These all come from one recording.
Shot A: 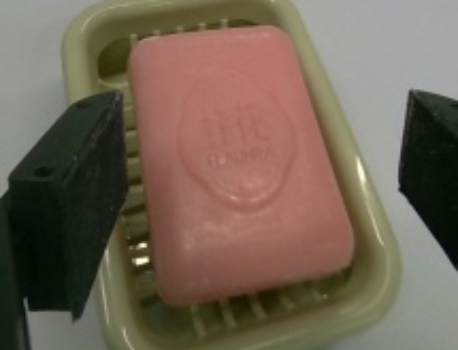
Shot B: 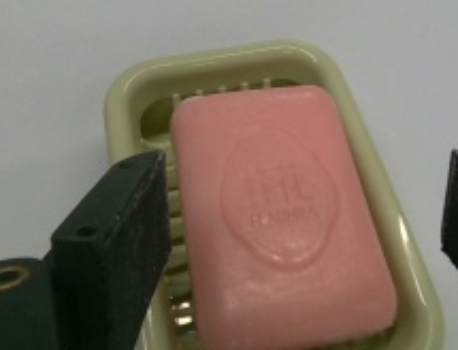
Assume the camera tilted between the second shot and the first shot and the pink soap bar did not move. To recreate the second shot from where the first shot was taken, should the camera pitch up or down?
up
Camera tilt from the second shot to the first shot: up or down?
down
